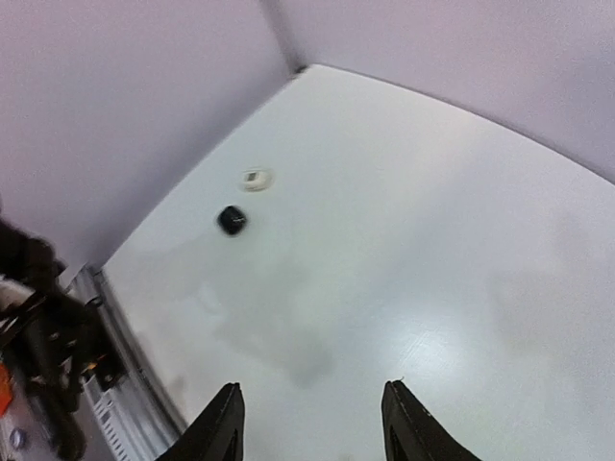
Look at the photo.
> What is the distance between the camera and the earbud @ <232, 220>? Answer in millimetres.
It's about 537 millimetres away.
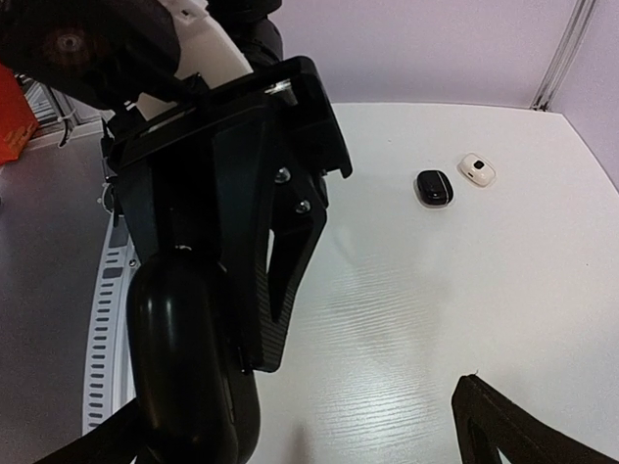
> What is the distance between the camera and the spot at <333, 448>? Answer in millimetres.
It's about 265 millimetres away.
